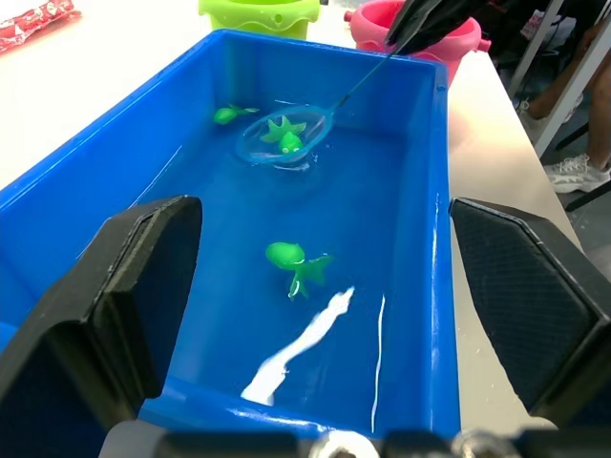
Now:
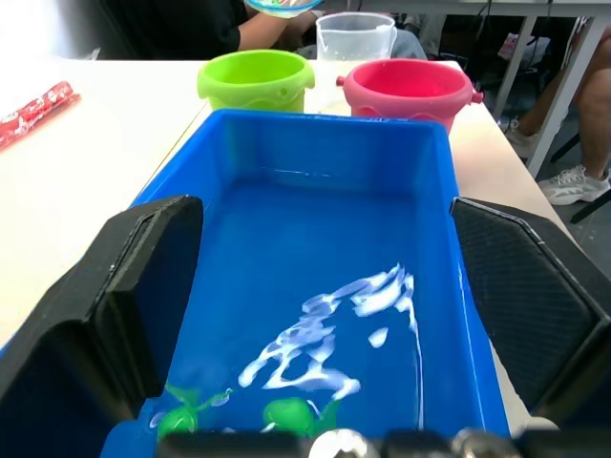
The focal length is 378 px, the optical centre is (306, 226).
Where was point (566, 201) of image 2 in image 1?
[565, 190]
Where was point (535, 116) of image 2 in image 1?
[546, 99]
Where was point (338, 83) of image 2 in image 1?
[346, 18]
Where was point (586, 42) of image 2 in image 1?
[610, 25]
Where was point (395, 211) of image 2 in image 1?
[386, 151]
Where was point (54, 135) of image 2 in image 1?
[51, 50]
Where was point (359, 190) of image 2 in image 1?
[353, 128]
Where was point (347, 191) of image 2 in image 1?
[341, 128]
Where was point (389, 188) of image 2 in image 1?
[383, 129]
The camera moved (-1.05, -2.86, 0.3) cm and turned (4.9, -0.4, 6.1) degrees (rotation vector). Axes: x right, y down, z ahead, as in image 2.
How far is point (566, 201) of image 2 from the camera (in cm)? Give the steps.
Same point in image 1: (565, 190)
Lens distortion: small
Corrected for the turn = (565, 190) rotated by (-4.9, 0.4, -6.1) degrees = (563, 195)
Parallax in y = 195 - 201 = -6 px, too small to triangulate
Depth by eye ≈ 143.6 cm
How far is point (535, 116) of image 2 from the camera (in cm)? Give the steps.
Same point in image 1: (546, 99)
Lens distortion: small
Corrected for the turn = (546, 99) rotated by (-4.9, 0.4, -6.1) degrees = (530, 109)
Parallax in y = 109 - 116 = -7 px, too small to triangulate
Depth by eye ≈ 150.2 cm
